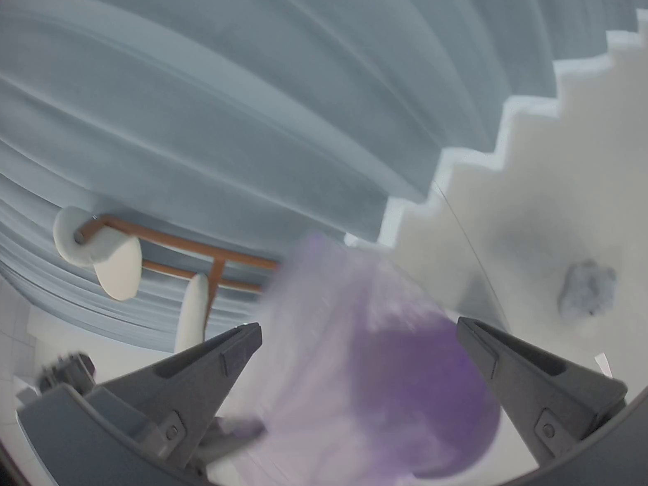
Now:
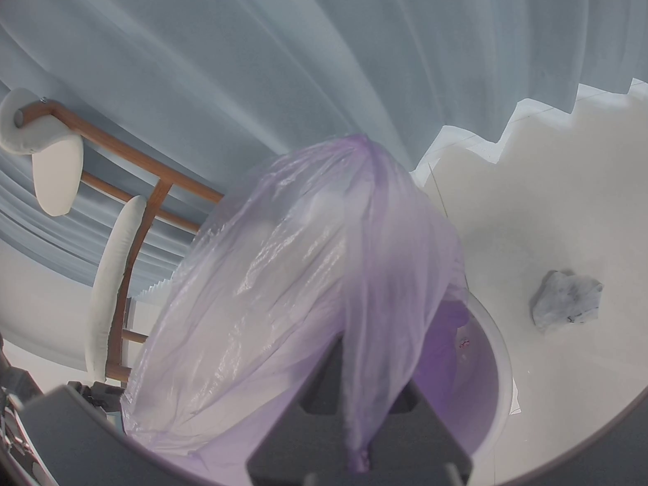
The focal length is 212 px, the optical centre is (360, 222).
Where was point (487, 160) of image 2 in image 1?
[492, 168]
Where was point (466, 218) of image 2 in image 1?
[483, 232]
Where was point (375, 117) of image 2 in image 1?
[376, 169]
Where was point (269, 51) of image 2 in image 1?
[273, 141]
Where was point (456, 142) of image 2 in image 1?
[459, 160]
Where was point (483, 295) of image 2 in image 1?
[511, 301]
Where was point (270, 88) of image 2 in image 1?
[284, 171]
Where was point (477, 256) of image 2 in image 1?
[500, 266]
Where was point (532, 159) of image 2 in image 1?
[532, 157]
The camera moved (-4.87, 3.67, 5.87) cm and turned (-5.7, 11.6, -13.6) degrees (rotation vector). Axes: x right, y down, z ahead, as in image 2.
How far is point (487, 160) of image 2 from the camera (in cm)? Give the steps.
Match in image 1: (492, 168)
Lens distortion: too large to triangulate
Depth ≈ 42.3 cm
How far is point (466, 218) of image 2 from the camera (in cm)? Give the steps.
Match in image 1: (483, 232)
Lens distortion: too large to triangulate
Depth ≈ 40.4 cm
